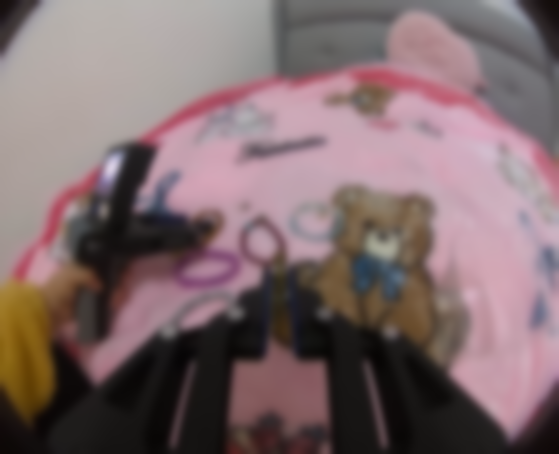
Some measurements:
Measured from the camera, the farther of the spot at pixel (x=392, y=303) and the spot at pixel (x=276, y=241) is the spot at pixel (x=276, y=241).
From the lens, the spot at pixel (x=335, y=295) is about 6.9 inches away.
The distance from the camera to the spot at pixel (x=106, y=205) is 5.5 inches.
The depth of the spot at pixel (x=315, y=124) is 16.7 inches.
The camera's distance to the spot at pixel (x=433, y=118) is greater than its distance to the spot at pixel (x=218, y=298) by 8.4 inches.
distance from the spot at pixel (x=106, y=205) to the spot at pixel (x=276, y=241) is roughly 7.0 inches
